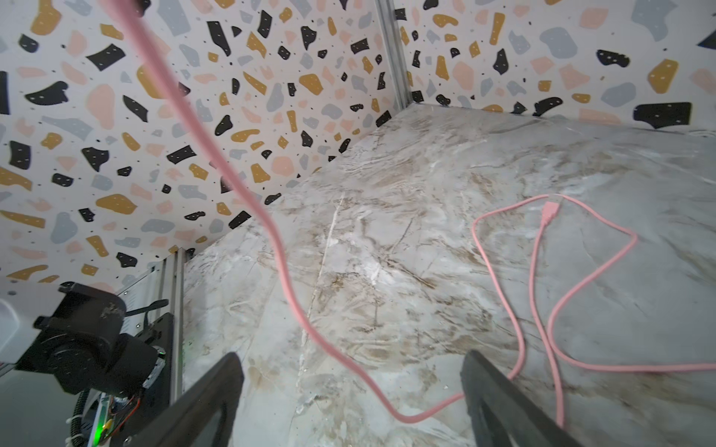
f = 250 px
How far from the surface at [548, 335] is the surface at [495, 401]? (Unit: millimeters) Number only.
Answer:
216
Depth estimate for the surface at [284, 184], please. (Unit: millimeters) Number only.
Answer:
696
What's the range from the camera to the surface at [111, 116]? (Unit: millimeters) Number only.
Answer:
481
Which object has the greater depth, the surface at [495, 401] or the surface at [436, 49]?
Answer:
surface at [436, 49]
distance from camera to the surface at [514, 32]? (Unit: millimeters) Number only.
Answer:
452
